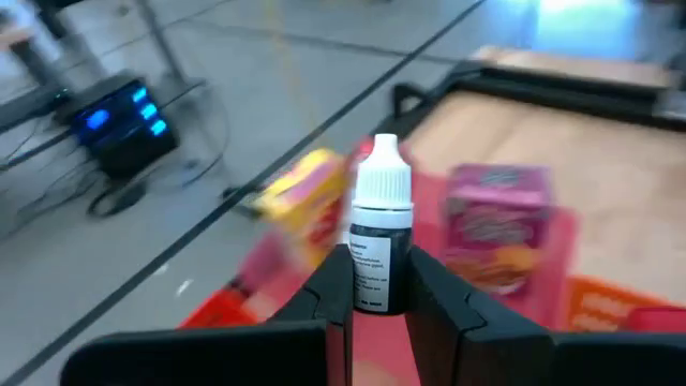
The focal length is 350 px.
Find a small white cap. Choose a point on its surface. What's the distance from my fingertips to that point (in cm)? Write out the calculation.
Where the fingertips would meet: pixel (378, 257), depth: about 11.0 cm
Small white cap: pixel (384, 173), depth: about 9.4 cm
Forward = object depth - fingertip depth = 9.4 - 11.0 = -1.6 cm
Right of the fingertips: about 0.0 cm
Down from the fingertips: about -2.5 cm
Straight-line distance = sqrt(forward^2 + right^2 + down^2) = sqrt((-1.6)^2 + 0.0^2 + (-2.5)^2) = 3.0 cm
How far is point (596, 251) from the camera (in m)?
0.338
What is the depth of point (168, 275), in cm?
148.2
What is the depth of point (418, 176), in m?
0.378
